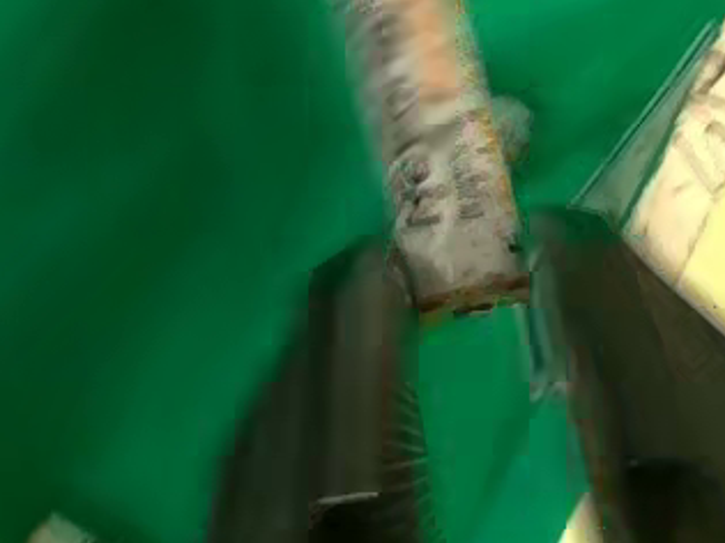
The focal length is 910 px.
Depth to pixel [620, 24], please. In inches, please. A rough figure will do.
6

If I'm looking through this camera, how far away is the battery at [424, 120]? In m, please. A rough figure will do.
0.10

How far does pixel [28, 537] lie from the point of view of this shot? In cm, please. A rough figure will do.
17

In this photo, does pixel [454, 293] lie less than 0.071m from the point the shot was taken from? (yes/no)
No.

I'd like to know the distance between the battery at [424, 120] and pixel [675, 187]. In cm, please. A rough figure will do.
5

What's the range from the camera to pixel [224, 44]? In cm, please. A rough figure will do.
19

